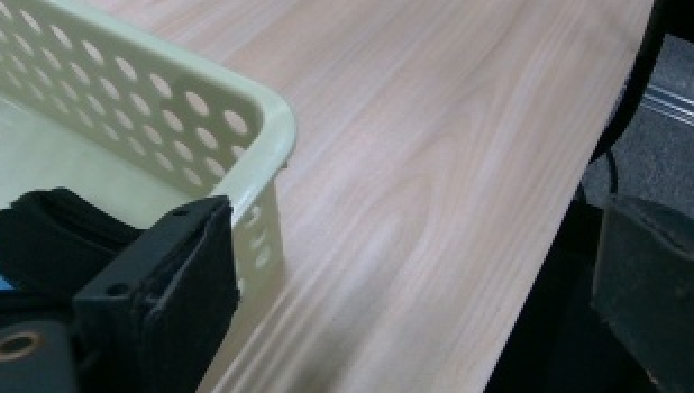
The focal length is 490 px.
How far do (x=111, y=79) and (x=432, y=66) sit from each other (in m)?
0.167

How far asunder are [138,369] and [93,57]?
0.144 m

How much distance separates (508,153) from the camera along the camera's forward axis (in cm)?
23.7

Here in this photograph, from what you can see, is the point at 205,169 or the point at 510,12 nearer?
the point at 205,169

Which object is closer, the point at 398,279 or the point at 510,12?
the point at 398,279

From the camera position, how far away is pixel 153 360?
6.8 cm

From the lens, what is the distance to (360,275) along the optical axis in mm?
202

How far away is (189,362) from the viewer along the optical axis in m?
0.079

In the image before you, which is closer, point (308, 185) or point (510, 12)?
point (308, 185)

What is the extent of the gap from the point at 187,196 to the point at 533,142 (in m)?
0.168

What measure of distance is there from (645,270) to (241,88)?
0.367 feet

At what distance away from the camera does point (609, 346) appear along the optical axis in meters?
0.280

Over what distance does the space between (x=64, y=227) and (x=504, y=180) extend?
182 millimetres

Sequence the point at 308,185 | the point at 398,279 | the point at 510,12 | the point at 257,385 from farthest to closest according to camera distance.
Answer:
1. the point at 510,12
2. the point at 308,185
3. the point at 398,279
4. the point at 257,385

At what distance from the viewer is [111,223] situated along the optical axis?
7.59 inches

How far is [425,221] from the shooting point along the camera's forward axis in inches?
8.50

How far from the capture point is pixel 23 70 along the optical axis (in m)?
0.219

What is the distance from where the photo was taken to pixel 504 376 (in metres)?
0.303

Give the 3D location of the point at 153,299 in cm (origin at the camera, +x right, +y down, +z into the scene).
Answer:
(-2.7, 1.4, 6.9)

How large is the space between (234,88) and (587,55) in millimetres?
228

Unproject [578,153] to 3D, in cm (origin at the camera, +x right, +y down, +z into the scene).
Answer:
(11.6, -2.1, 23.6)

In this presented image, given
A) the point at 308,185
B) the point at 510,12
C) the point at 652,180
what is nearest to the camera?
the point at 308,185

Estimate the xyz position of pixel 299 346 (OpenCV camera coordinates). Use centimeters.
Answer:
(-1.7, 5.6, 18.5)
